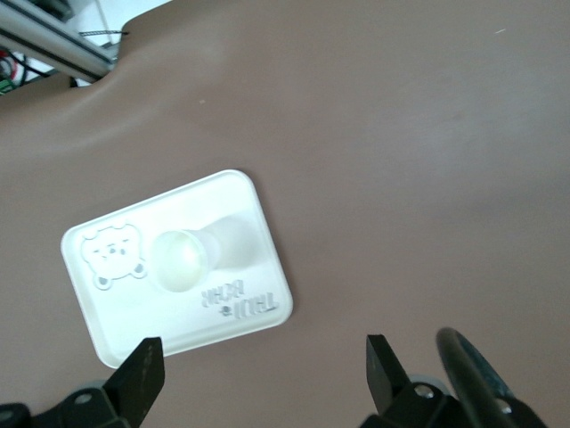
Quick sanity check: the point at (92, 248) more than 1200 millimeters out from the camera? no
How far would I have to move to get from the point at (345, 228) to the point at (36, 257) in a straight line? Roughly 472 millimeters.
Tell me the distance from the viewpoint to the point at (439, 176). Somewhere near 430 millimeters.
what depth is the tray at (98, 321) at Looks like 517 millimeters.
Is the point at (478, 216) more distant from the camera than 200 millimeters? yes
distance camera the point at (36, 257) 529 millimeters or so.
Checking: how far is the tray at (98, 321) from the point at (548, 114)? Close to 668 millimeters.
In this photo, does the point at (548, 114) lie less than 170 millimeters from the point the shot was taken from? no
